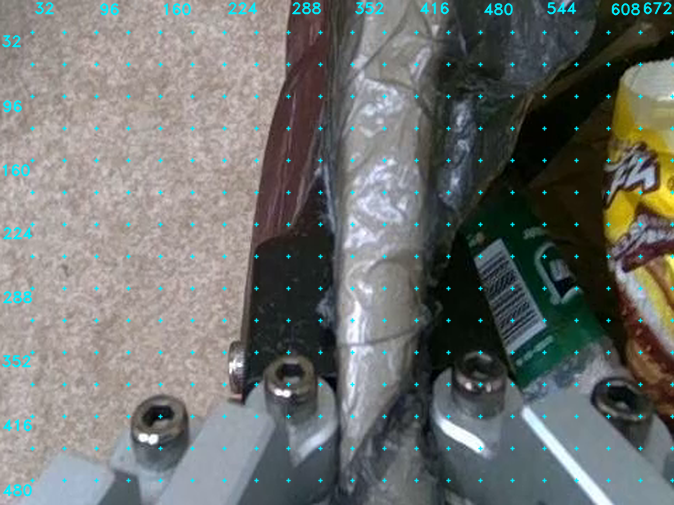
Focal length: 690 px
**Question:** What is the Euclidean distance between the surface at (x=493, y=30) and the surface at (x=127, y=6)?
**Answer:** The straight-line distance between the surface at (x=493, y=30) and the surface at (x=127, y=6) is 18.3 inches.

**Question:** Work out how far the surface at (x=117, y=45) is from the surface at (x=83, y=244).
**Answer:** The vector from the surface at (x=117, y=45) to the surface at (x=83, y=244) has a length of 5.2 inches.

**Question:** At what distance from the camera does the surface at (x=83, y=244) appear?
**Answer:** The photo places the surface at (x=83, y=244) at a depth of 18.1 inches.

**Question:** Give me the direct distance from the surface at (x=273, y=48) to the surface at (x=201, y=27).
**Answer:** The Euclidean distance from the surface at (x=273, y=48) to the surface at (x=201, y=27) measures 2.4 inches.

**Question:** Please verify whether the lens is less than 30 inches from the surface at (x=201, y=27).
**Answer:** yep

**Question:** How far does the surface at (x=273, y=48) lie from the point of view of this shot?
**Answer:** The surface at (x=273, y=48) sits 20.1 inches from the camera.

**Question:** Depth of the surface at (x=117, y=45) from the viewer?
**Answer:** Relative to the camera, the surface at (x=117, y=45) sits at a depth of 20.6 inches.

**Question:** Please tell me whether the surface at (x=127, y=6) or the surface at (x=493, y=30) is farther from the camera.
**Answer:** For the surface at (x=127, y=6) versus the surface at (x=493, y=30), the deeper object is the surface at (x=127, y=6).

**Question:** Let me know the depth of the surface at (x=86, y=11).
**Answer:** The surface at (x=86, y=11) has a depth from the camera of 21.1 inches.

